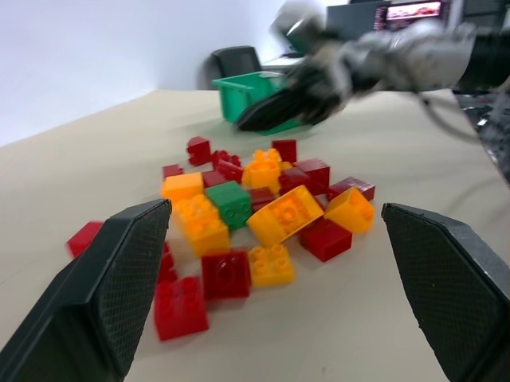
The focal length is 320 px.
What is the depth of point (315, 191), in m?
0.322
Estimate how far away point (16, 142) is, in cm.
61.6
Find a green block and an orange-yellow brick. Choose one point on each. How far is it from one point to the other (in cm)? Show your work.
Green block: pixel (231, 199), depth: about 27.6 cm
Orange-yellow brick: pixel (349, 210), depth: about 25.7 cm
Difference across the image: about 9.8 cm
Depth difference = 27.6 - 25.7 = 1.9 cm
Straight-line distance = sqrt(difference across the image^2 + depth difference^2) = sqrt(9.8^2 + 1.9^2) = 10.0 cm
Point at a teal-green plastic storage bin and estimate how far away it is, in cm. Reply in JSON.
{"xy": [240, 91], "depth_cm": 54.3}
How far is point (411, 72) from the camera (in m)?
0.328
